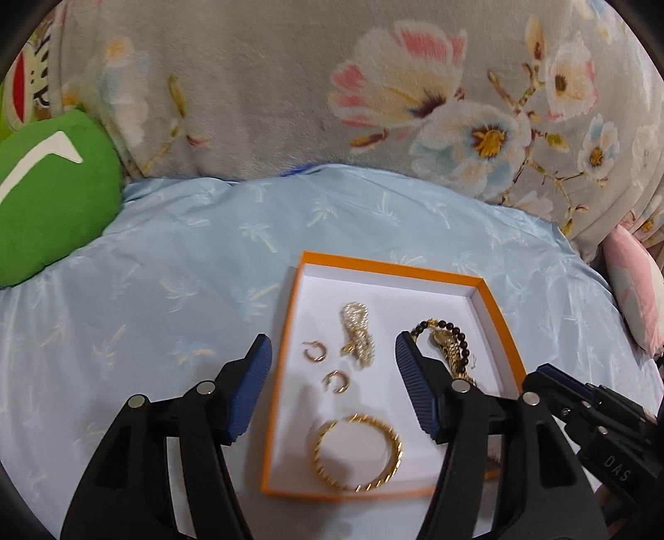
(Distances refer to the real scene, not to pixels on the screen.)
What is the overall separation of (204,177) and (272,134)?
12.7 cm

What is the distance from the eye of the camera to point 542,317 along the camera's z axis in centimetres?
26.1

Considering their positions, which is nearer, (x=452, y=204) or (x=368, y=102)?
(x=368, y=102)

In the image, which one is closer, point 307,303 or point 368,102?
point 307,303

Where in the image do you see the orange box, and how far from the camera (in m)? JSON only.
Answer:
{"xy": [290, 315], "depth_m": 0.192}

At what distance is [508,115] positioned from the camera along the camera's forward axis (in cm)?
27.3

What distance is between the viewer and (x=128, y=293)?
20.0 cm

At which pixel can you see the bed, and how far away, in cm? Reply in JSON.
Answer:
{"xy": [165, 270], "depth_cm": 22.9}

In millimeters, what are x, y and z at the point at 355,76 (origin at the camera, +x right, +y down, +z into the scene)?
(31, -253, 264)

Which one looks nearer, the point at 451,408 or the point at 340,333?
the point at 451,408

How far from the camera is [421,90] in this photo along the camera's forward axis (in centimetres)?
27.3

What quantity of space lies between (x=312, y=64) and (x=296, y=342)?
327mm

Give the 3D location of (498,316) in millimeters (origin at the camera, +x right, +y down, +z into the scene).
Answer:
(174, 49, 223)

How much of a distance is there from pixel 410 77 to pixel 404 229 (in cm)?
21.4

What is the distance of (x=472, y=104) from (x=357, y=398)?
403mm

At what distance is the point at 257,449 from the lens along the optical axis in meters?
0.132

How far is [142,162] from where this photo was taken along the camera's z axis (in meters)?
0.315

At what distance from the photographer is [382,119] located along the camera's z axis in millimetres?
315

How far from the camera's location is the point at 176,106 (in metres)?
0.262
